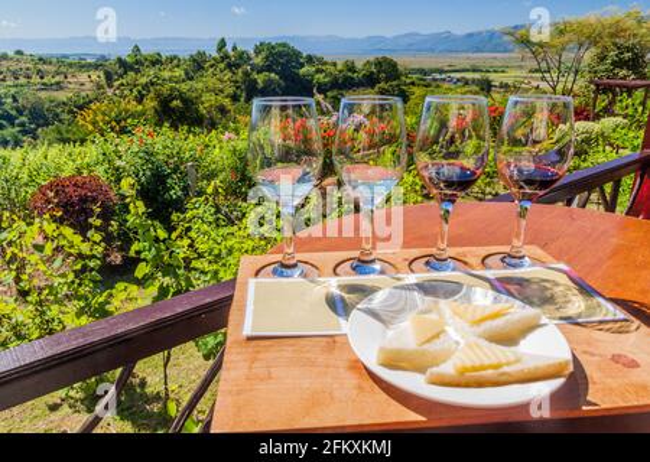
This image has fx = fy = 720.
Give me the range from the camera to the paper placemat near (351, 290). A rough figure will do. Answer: The paper placemat near (351, 290) appears at a camera distance of 0.69 metres.
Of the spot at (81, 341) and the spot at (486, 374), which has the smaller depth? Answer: Of the spot at (486, 374) and the spot at (81, 341), the one nearer the lens is the spot at (486, 374).
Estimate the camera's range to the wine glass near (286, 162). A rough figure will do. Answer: The wine glass near (286, 162) lies at roughly 0.69 metres from the camera.
